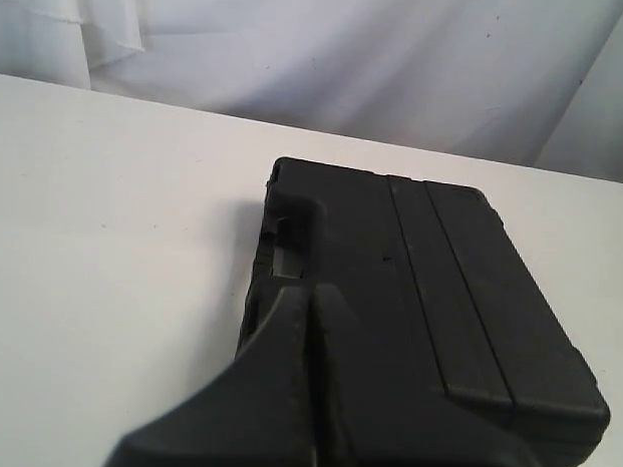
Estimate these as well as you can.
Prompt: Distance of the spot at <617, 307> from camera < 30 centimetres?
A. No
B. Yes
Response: A

